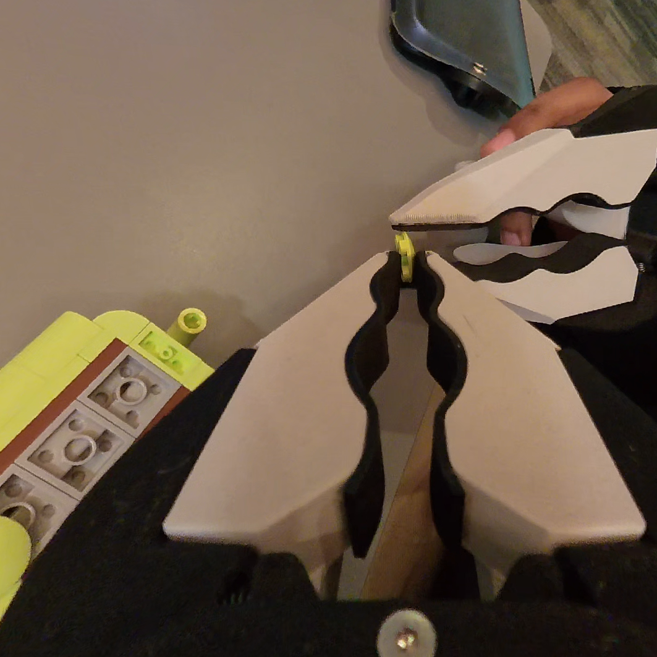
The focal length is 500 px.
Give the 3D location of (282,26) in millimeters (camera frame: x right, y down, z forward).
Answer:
(-20, -145, 238)

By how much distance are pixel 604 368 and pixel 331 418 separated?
0.866 feet

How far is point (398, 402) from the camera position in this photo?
0.709 feet

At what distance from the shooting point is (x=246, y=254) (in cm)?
20.0

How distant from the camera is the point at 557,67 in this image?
5.722 ft

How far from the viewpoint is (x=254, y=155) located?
8.38 inches

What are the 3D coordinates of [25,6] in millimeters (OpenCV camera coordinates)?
(-100, -111, 185)

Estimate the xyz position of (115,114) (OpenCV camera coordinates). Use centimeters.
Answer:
(-7.3, -7.7, 19.0)

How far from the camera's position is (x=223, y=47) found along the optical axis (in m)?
0.219

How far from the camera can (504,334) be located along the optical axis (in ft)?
0.312

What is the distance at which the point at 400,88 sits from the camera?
26.8cm

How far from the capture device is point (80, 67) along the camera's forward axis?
0.189 m

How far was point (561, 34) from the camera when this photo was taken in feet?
5.994

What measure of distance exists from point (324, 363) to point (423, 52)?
236 mm
